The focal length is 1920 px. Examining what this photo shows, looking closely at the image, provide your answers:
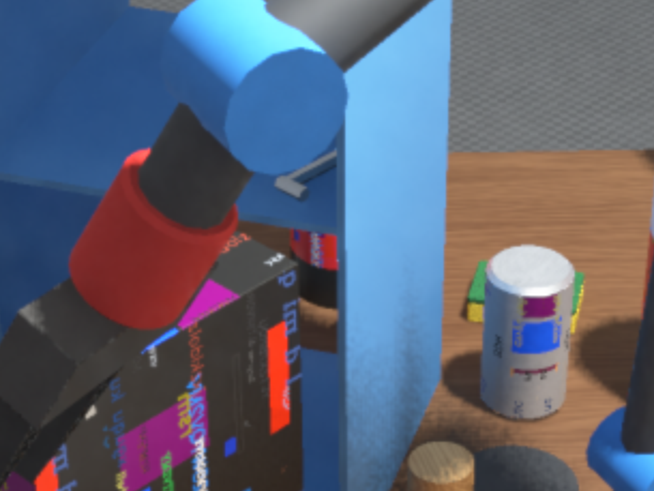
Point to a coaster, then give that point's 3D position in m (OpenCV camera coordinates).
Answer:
[522, 487], at (0.142, 0.177, 1.394)

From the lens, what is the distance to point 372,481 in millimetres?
1340

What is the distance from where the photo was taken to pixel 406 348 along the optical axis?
1.38 metres

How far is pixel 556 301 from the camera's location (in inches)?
55.43

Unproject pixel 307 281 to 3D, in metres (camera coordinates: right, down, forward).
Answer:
(-0.016, 0.030, 1.593)

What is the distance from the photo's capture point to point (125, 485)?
110.5cm

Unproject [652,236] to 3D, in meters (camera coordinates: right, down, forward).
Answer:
(0.238, -0.006, 1.398)

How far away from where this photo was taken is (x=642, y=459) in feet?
4.05

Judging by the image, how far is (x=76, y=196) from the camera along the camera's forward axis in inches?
54.34

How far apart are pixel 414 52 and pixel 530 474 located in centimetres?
34.2

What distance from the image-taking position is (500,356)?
1.44 meters

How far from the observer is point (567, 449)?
143.7cm
